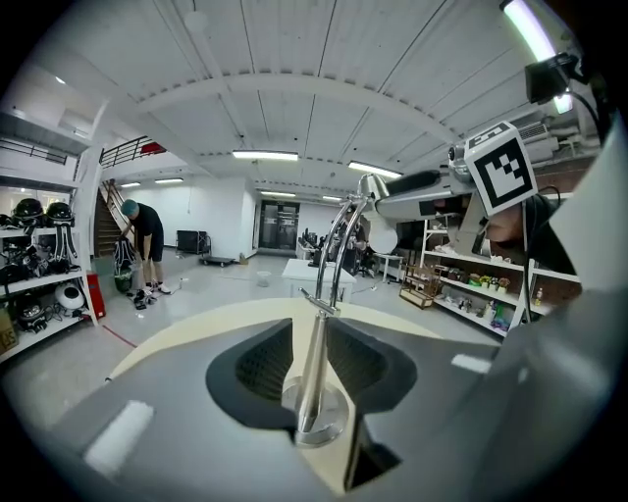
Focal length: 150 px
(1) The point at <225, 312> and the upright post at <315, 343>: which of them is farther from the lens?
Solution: point at <225, 312>
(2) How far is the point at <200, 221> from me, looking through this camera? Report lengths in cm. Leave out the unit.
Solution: 407.2
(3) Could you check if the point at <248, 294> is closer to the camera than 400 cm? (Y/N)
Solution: Y
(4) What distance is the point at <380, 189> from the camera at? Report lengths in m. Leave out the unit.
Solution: 0.182
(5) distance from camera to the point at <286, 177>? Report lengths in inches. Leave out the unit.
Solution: 181.0
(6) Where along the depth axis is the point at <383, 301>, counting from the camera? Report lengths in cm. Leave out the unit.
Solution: 258.7
